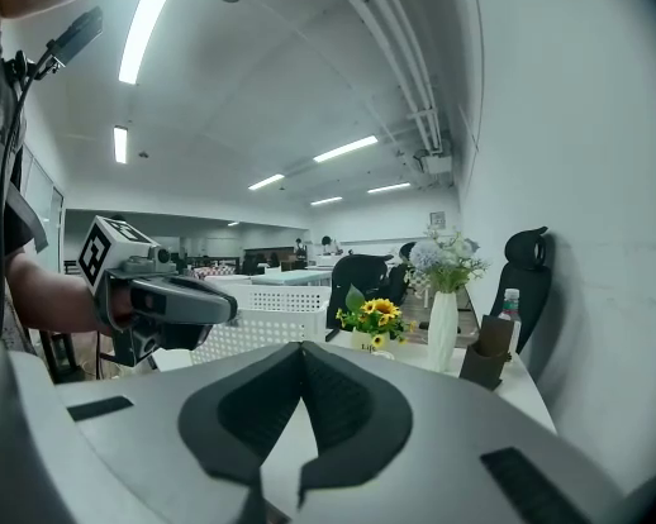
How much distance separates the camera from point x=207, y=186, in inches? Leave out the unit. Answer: 174.6
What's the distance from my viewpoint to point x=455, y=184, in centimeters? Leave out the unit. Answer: 523.0
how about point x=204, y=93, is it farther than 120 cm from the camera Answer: yep
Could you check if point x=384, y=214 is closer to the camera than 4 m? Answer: nope
